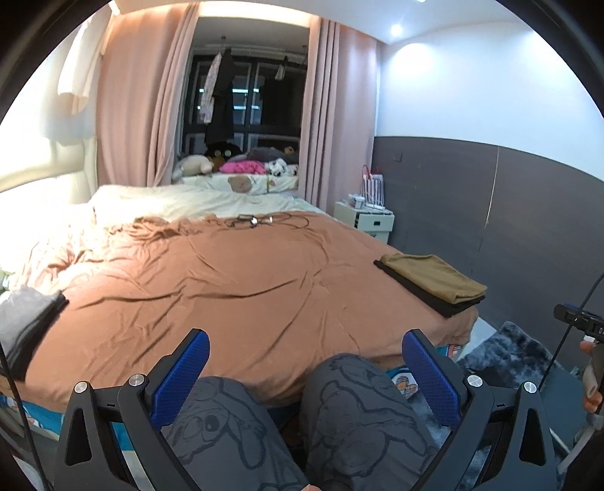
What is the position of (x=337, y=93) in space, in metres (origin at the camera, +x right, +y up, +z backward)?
(0.290, 1.460, -1.631)

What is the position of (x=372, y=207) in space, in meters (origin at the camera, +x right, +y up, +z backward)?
(0.587, 0.459, -1.913)

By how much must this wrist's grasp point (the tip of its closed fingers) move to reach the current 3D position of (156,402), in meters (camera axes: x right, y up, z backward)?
(-0.058, -0.021, 0.066)

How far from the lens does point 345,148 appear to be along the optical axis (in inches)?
73.72

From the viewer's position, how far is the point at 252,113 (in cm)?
238.1

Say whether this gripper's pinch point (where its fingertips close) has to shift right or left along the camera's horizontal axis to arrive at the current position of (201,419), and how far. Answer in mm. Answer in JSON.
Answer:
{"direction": "left", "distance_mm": 120}

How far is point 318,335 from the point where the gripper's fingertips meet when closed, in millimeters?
357

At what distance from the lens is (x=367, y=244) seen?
39.67 inches

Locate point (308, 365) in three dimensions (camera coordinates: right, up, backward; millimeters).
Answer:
(8, -189, -394)

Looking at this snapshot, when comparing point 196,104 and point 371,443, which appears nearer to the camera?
point 371,443

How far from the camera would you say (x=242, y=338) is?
432mm

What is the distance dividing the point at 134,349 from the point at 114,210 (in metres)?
1.10

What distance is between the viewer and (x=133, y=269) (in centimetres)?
62.6

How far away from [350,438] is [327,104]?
2.10 m

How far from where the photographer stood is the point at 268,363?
384mm

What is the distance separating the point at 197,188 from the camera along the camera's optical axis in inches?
55.46

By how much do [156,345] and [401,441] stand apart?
17.27 inches

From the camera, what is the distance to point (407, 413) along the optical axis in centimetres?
23.4

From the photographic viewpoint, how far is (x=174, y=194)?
1.26 metres

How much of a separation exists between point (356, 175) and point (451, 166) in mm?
897

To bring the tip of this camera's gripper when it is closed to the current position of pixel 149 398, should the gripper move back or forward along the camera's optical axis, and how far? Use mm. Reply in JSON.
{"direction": "back", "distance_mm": 66}

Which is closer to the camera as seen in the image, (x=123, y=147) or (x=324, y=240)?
(x=324, y=240)

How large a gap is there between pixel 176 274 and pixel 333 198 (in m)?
1.67

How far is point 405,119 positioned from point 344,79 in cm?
64.3

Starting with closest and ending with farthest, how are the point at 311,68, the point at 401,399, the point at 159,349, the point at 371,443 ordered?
the point at 371,443 → the point at 401,399 → the point at 159,349 → the point at 311,68

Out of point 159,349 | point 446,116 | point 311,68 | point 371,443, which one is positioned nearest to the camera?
point 371,443

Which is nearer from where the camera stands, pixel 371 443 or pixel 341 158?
pixel 371 443
